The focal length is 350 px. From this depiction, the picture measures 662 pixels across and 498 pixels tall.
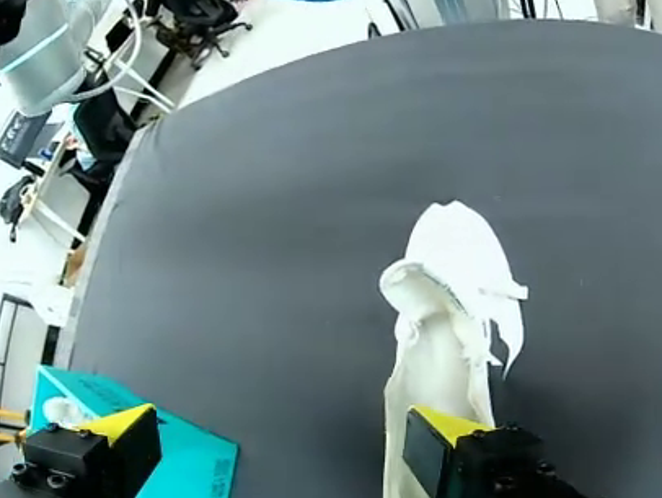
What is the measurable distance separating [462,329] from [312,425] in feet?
0.66

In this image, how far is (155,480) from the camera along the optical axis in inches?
9.24

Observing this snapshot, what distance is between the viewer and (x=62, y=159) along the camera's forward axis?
6.121 feet

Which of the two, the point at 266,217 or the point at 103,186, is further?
the point at 103,186

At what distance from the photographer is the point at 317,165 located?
0.46 m

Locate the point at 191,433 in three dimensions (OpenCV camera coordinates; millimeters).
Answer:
(-160, 217, 340)

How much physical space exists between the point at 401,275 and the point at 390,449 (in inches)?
4.95

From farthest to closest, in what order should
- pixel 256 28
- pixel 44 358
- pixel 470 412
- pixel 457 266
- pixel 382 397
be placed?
1. pixel 256 28
2. pixel 44 358
3. pixel 382 397
4. pixel 457 266
5. pixel 470 412

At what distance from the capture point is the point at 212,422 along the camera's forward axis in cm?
37.4

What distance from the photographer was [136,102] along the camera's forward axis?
2.92 meters

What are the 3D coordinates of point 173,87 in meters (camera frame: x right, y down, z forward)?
(-1.532, -1.696, 2.981)

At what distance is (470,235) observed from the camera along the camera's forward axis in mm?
272

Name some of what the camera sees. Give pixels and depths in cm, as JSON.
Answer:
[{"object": "shoe", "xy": [442, 340], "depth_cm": 21.5}]

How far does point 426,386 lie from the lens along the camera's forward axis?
0.20m

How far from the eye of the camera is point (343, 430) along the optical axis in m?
0.31

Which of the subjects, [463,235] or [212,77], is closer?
[463,235]

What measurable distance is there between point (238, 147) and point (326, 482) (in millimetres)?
521

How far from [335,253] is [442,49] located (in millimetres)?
362
